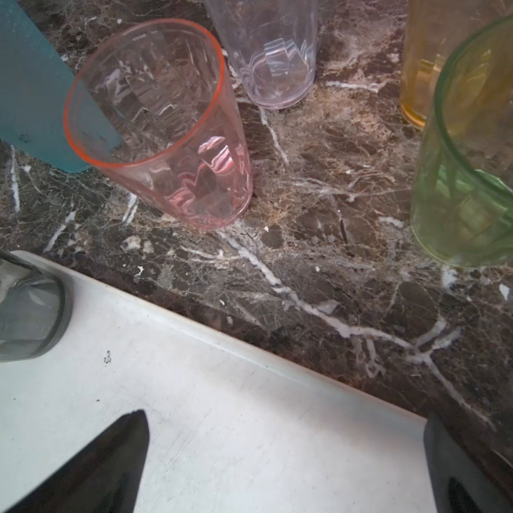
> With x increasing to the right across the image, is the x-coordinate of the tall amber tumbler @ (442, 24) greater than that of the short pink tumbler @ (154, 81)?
yes
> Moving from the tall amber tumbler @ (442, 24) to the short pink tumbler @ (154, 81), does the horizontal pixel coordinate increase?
no
